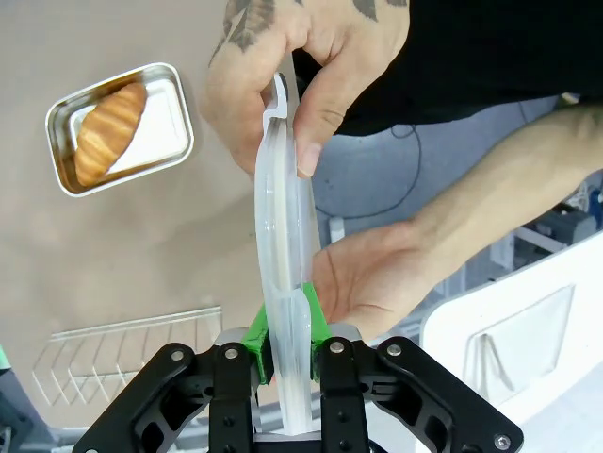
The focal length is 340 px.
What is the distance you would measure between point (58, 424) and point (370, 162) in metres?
1.40

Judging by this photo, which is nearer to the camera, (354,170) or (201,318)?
(201,318)

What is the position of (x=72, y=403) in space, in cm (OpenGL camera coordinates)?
(-38.5, -28.6, -43.1)

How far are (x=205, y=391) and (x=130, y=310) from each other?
16.72 inches

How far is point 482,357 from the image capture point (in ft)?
2.13

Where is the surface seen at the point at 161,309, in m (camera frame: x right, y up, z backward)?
(-0.207, -0.112, -0.469)

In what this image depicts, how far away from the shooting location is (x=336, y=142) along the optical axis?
1.37 metres

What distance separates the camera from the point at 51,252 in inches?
16.14

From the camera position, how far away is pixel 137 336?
46.8 cm

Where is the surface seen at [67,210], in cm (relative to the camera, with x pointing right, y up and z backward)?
(-33.1, 3.1, -40.5)

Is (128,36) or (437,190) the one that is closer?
(128,36)

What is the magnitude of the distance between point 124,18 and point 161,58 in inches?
3.54

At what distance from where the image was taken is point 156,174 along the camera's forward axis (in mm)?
426

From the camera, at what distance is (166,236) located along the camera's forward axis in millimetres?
448

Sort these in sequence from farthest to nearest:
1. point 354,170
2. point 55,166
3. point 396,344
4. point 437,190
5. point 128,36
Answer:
point 437,190
point 354,170
point 128,36
point 55,166
point 396,344

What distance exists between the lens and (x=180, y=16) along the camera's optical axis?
1.244 ft

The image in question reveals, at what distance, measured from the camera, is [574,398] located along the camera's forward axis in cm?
121.6

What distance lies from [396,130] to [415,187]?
27.5 centimetres

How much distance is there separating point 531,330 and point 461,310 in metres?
0.27

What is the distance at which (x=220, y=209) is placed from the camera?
0.46 metres

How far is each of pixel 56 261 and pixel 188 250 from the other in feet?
0.70

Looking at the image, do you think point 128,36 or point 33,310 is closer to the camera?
point 128,36

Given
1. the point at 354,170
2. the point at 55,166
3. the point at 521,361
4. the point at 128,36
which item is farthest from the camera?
the point at 354,170
